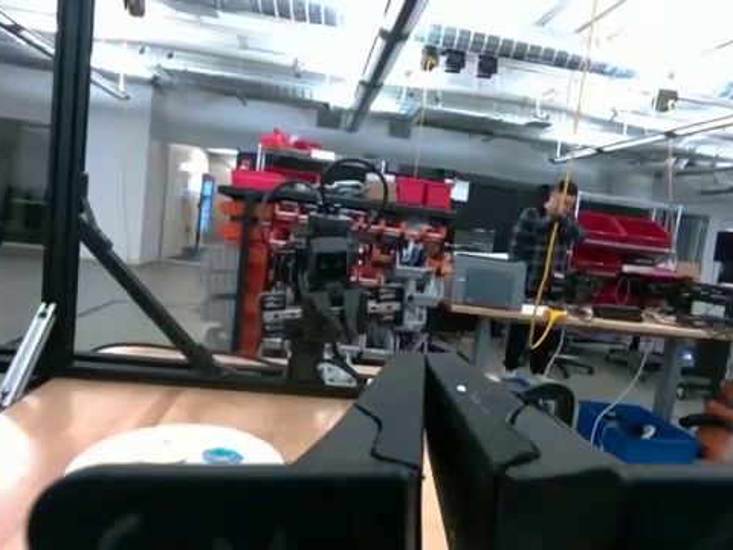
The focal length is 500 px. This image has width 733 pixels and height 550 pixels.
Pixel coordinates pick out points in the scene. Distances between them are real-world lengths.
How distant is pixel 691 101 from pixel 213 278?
427.7 cm

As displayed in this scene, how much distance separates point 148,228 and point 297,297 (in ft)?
14.541

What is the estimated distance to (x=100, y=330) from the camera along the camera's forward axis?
10.296 feet

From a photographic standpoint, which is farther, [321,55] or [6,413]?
[321,55]

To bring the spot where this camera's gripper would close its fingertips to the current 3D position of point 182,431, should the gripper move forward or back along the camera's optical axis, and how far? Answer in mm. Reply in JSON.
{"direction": "forward", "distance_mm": 426}

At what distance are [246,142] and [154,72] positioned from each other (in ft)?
3.325

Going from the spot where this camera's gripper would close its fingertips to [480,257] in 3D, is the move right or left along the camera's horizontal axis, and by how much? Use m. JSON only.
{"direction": "right", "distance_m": 0.515}

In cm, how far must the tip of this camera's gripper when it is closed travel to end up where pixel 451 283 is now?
221.8

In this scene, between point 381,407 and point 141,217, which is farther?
point 141,217

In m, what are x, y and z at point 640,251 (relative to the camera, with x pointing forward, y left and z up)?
(3.900, -2.190, 0.188)

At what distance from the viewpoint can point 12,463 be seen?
0.475 meters

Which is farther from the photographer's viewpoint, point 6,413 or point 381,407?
point 6,413

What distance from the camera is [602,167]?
15.733ft

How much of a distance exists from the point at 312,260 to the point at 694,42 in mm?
4371

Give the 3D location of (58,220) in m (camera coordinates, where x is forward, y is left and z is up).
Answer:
(0.673, 0.418, 0.073)

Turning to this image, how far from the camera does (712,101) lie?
423.9 cm

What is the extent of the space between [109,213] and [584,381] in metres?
4.249

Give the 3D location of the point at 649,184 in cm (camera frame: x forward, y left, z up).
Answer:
(483.5, -280.8, 89.9)

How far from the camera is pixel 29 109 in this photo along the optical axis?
4102mm

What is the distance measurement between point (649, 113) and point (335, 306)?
4.896m

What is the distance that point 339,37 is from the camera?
3803 mm

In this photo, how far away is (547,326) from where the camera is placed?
222.5cm

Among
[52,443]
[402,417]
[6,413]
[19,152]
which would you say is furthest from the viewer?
[19,152]

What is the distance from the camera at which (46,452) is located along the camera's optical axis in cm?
50.0

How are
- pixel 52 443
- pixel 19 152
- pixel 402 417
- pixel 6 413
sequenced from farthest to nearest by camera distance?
pixel 19 152, pixel 6 413, pixel 52 443, pixel 402 417

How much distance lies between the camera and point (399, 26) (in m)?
2.838

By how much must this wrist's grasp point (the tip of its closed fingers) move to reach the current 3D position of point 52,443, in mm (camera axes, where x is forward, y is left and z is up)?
(409, 342, -158)
